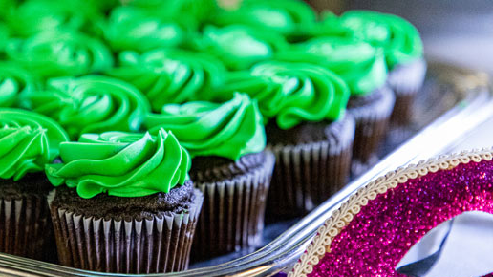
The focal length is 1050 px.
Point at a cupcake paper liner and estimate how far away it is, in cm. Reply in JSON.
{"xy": [126, 241], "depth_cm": 46.5}
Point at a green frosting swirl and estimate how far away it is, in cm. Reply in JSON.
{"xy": [122, 163], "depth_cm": 45.6}
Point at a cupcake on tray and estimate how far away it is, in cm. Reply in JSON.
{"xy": [224, 170], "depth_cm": 50.7}
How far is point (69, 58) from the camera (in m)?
0.62
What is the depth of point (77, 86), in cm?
55.1
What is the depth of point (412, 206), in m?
0.42
